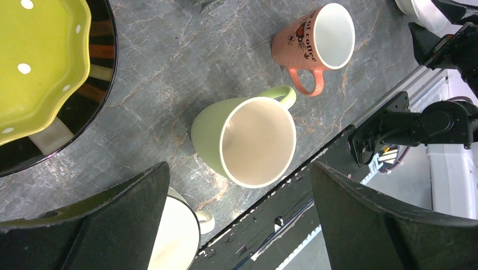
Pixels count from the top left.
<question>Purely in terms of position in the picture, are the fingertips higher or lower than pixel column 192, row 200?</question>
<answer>higher</answer>
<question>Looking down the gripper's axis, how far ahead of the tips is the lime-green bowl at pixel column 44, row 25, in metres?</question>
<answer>approx. 0.105 metres</answer>
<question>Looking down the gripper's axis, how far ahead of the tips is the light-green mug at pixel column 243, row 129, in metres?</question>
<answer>approx. 0.109 metres</answer>
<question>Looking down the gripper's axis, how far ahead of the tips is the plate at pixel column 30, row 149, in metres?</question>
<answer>approx. 0.035 metres</answer>
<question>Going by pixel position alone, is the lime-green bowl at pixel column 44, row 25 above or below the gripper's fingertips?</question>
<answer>above</answer>
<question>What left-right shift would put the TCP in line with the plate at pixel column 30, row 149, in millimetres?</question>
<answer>168 millimetres to the left</answer>
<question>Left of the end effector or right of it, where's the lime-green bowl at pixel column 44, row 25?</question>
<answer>left</answer>
